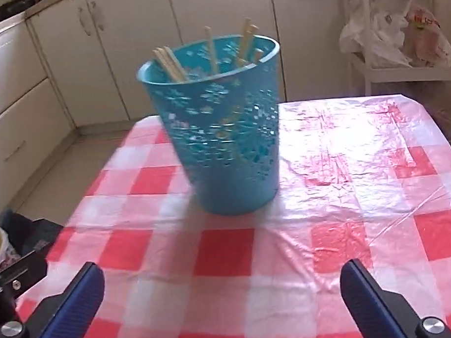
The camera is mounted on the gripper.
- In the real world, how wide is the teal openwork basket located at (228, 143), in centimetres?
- Roughly 10.8 centimetres.
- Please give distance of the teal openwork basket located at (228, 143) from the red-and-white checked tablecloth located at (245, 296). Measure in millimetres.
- Best guess: 132 millimetres.
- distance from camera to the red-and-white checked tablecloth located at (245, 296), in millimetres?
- I'd say 247 millimetres.
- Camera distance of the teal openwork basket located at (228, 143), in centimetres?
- 25.7 centimetres, roughly.
